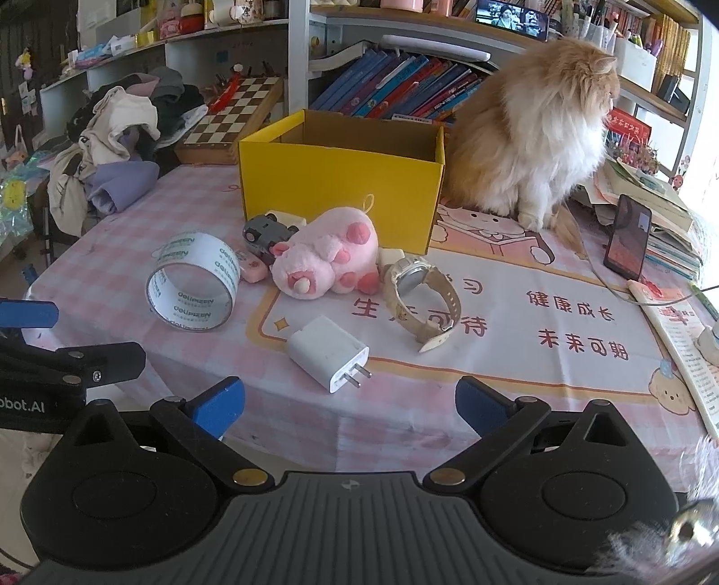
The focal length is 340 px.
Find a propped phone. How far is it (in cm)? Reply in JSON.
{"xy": [627, 236], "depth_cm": 41.5}
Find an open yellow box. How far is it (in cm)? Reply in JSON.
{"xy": [337, 180], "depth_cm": 35.8}
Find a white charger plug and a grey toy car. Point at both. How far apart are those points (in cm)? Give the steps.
White charger plug: at (328, 353), depth ≈ 25.3 cm
Grey toy car: at (265, 232), depth ≈ 34.2 cm
Offset in the image plane ≈ 13.3 cm
Depth offset = 34.2 − 25.3 = 8.9 cm
Total distance = √(offset in the image plane² + depth offset²) = √(13.3² + 8.9²) = 16.0 cm
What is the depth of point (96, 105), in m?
0.497
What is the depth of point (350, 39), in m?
0.732
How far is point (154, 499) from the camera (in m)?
0.044
